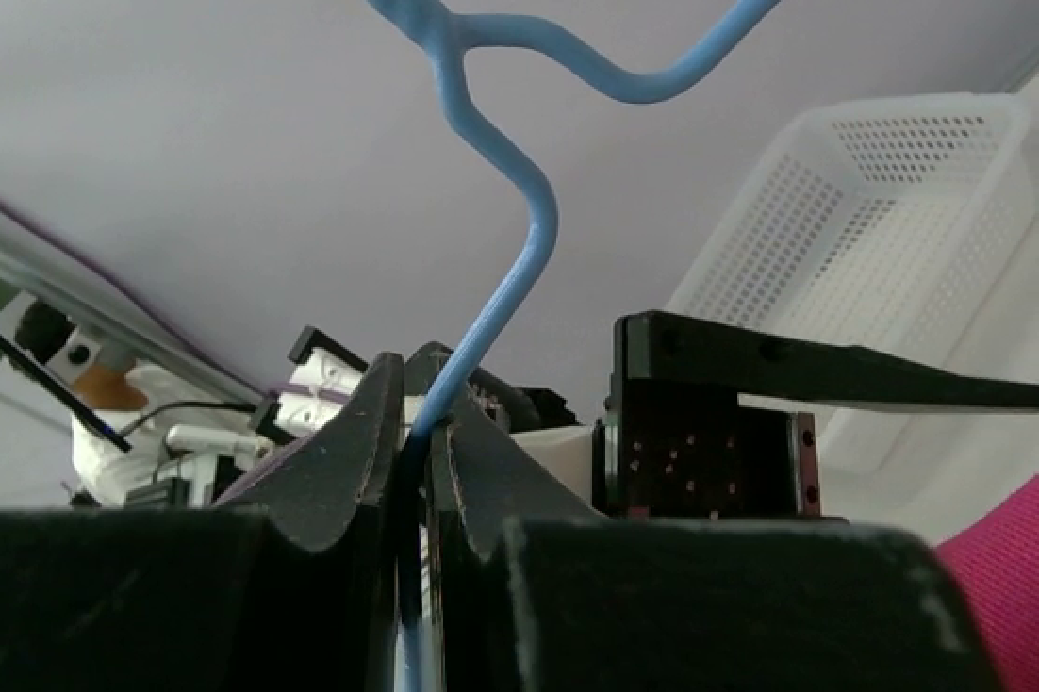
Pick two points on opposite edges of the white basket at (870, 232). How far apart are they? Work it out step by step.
Real span ≈ 24.5 cm
Opposite edges: (746, 185), (1019, 240)
Span in pixels = √((1019 − 746)² + (240 − 185)²) = 278 px
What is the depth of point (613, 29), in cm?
73.5
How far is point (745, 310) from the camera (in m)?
0.790
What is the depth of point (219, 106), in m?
0.755
